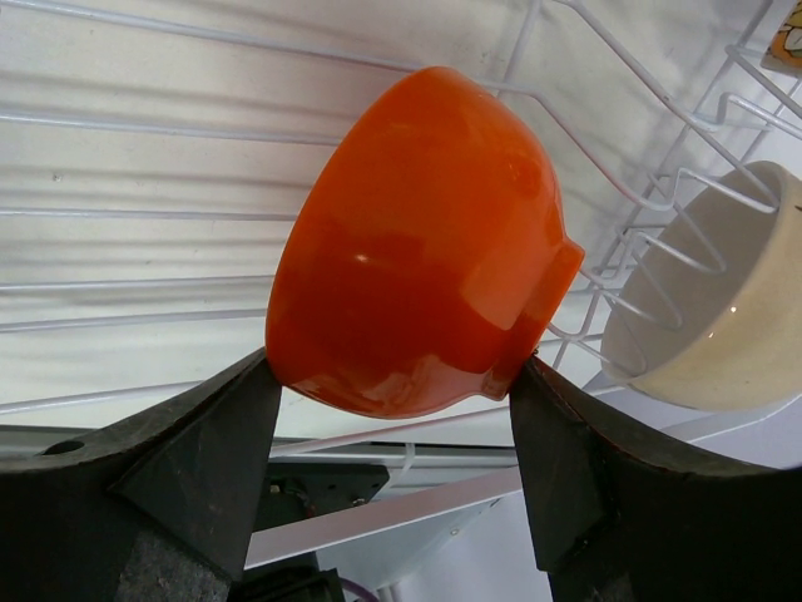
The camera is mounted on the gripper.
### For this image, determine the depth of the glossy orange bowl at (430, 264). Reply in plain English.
Looking through the camera, the glossy orange bowl at (430, 264) is about 11.4 centimetres away.

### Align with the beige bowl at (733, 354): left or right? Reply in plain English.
Relative to my fingers, the beige bowl at (733, 354) is on my right.

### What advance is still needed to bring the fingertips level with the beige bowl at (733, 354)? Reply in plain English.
To be level with the beige bowl at (733, 354), the gripper must still advance 2.1 centimetres.

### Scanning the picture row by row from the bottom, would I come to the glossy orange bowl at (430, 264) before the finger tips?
No.

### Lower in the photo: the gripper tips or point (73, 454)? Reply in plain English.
In the photo, point (73, 454) appears lower than the gripper tips.

